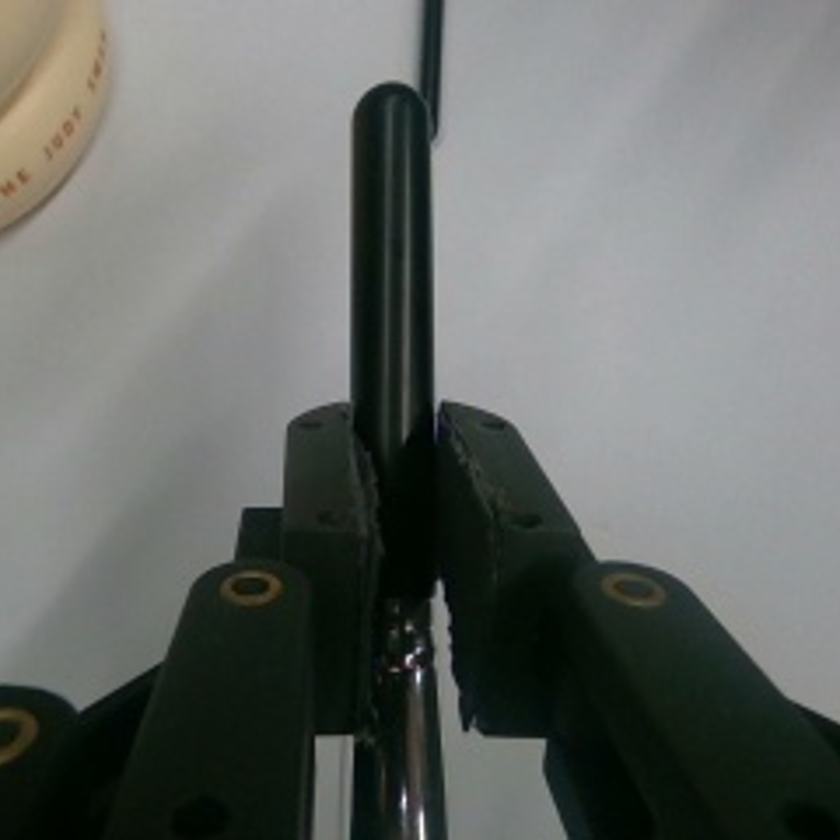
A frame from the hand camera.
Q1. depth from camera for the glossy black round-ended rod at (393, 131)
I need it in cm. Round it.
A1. 9 cm

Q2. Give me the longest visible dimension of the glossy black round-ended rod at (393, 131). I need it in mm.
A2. 61 mm

